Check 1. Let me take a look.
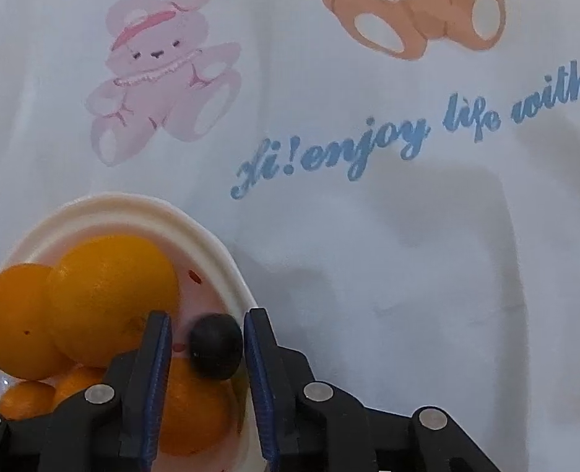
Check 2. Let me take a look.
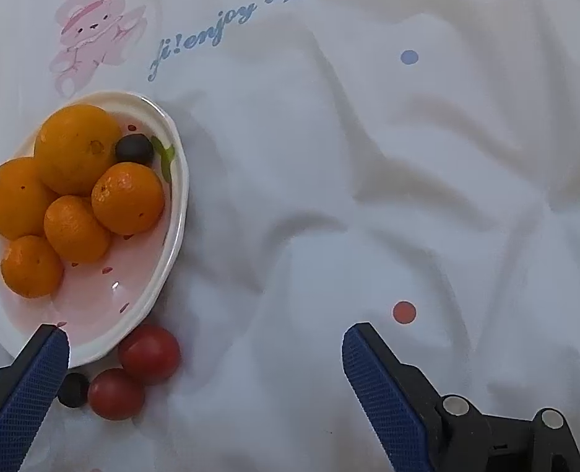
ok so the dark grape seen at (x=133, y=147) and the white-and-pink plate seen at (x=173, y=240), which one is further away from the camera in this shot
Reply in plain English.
The dark grape is further away.

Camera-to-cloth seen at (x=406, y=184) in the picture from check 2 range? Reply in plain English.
Maybe 18 cm.

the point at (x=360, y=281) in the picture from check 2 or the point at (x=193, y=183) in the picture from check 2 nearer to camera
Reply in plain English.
Looks like the point at (x=360, y=281) in the picture from check 2.

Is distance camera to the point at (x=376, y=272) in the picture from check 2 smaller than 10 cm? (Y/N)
N

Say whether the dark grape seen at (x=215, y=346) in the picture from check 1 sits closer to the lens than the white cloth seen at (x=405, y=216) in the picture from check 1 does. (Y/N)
Y

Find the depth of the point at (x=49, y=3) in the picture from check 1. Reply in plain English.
Estimated at 27 cm.

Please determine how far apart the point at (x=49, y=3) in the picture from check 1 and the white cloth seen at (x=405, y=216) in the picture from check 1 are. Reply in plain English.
About 37 cm.

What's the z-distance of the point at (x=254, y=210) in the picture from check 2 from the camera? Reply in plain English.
It's 20 cm away.

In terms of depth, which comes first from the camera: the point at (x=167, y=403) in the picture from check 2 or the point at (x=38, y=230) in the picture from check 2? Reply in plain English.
The point at (x=167, y=403) in the picture from check 2 is closest.

